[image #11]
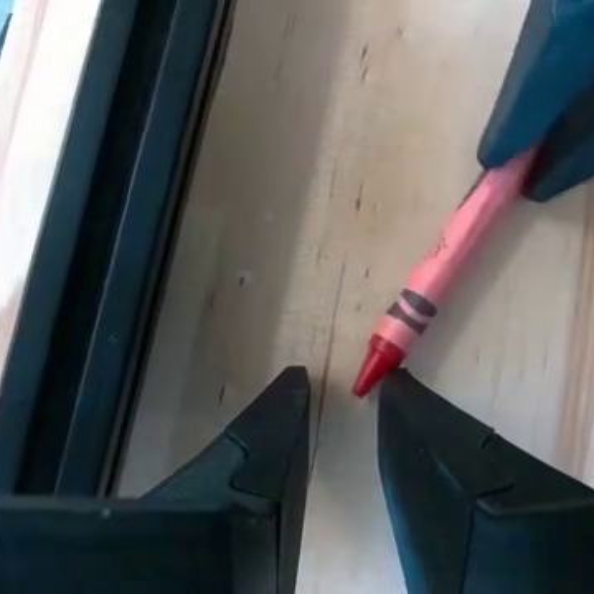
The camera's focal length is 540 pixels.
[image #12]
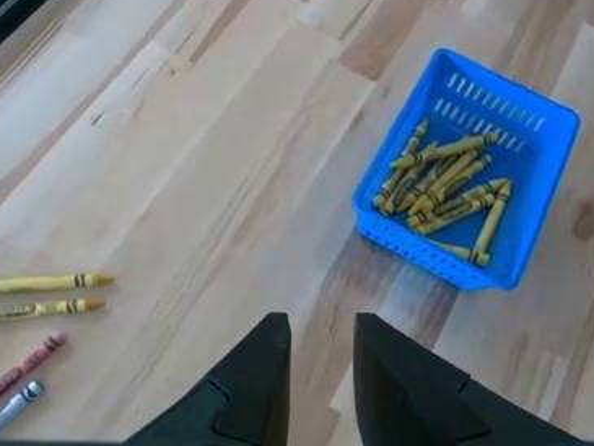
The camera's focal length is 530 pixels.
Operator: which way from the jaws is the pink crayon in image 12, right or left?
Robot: Left
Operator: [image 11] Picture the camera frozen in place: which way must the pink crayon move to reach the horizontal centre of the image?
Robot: Left
